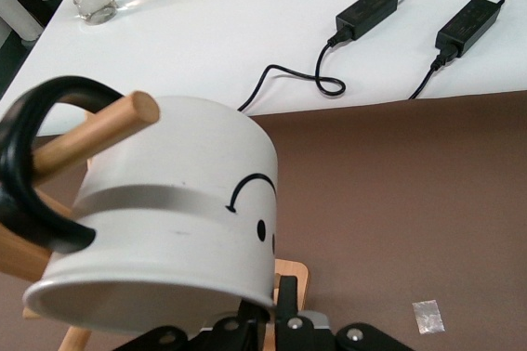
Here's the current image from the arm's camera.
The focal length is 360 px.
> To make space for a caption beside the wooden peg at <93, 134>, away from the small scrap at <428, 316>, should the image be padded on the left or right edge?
left
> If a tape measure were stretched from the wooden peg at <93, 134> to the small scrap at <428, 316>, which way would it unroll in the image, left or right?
right
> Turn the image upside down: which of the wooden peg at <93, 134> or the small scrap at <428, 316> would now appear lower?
the wooden peg
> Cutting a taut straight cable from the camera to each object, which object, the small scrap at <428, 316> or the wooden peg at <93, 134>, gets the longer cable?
the small scrap
